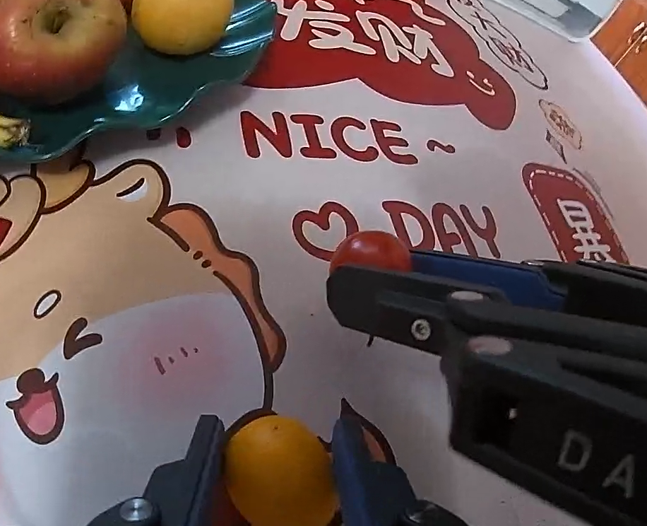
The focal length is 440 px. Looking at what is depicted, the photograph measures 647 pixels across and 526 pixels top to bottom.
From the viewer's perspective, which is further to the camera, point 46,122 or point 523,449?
point 46,122

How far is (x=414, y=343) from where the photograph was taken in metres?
0.10

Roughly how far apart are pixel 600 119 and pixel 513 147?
0.784 ft

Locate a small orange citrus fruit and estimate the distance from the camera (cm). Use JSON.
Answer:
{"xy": [280, 476], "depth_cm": 10.3}

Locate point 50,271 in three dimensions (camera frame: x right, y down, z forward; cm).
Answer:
(-9.8, 0.0, 13.5)

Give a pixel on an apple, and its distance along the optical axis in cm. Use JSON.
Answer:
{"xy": [54, 36], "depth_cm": 13.1}

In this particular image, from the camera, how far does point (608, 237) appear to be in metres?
0.27

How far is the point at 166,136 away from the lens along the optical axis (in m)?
0.18

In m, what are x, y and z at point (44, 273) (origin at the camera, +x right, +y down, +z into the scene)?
(-0.100, 0.001, 0.134)

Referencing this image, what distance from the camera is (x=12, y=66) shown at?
12.5 cm

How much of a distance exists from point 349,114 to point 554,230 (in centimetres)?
14.3

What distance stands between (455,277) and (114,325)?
11.4 cm

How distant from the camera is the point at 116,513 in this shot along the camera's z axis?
0.217ft

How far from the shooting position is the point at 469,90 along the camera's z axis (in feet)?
0.97

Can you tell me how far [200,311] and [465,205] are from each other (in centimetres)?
14.9

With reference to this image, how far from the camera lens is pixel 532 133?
30.1 cm

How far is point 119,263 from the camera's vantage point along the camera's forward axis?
14.5cm

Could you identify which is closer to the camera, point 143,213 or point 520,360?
point 520,360

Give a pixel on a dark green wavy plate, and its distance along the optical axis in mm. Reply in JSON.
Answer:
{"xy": [133, 103], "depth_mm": 176}

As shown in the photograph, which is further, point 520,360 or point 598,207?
point 598,207
